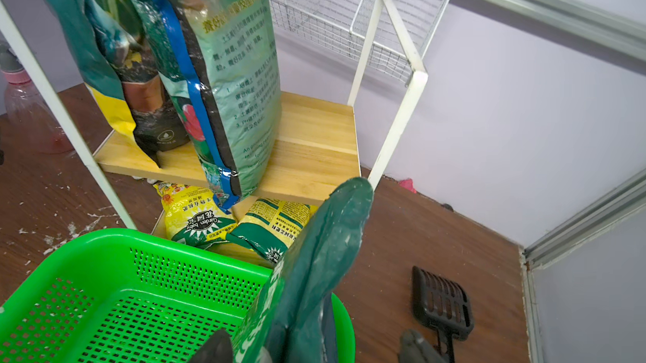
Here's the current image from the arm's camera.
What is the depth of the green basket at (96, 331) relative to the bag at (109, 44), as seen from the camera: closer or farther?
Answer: Farther
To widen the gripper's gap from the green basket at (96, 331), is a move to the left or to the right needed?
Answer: Right
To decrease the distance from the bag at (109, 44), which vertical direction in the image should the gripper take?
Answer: Up
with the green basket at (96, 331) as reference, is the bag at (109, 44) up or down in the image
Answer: Up
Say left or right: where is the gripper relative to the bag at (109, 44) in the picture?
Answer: Right
